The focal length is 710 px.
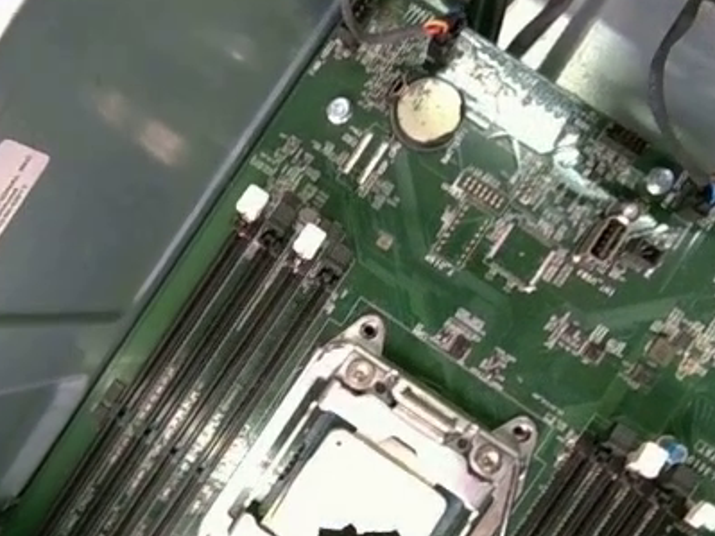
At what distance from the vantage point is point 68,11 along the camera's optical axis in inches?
4.03

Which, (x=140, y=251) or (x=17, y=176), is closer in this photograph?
(x=17, y=176)

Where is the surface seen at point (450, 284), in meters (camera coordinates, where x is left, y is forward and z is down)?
(-0.029, 0.221, 0.005)

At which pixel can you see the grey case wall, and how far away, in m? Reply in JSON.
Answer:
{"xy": [104, 113], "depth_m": 0.132}

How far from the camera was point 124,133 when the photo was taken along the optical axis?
144 millimetres

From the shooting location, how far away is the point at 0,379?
0.529 ft

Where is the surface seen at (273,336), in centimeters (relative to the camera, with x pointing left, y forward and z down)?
(2.6, 22.0, 2.1)

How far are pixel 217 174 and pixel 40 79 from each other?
0.111 meters

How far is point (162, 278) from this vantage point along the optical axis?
8.78 inches

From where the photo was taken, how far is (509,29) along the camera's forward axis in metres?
0.242

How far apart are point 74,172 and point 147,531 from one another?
13.1cm

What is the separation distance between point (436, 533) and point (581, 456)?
0.049 metres

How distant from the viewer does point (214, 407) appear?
0.717 ft

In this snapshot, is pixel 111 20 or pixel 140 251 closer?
pixel 111 20

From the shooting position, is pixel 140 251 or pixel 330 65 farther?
pixel 330 65

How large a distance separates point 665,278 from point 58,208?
17.5 cm

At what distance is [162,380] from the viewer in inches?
8.68

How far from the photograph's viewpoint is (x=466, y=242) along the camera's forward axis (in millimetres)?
222

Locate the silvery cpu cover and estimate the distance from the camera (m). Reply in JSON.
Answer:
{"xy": [447, 422], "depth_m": 0.212}
